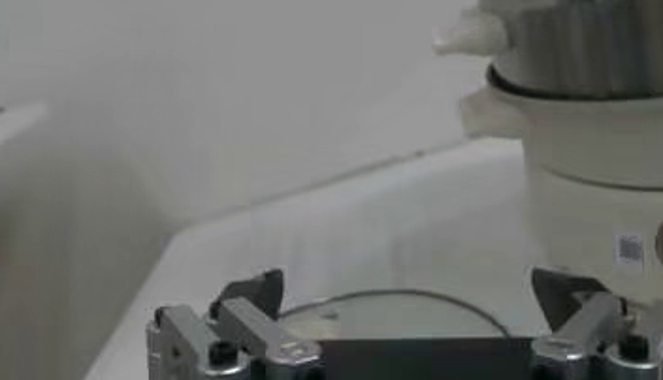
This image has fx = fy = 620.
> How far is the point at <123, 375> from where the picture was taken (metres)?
0.53 metres
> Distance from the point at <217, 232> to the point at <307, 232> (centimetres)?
14 centimetres
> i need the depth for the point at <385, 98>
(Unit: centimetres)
76 centimetres
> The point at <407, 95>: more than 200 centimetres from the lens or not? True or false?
false
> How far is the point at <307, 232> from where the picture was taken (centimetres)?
67 centimetres
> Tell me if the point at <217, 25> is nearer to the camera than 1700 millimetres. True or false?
true
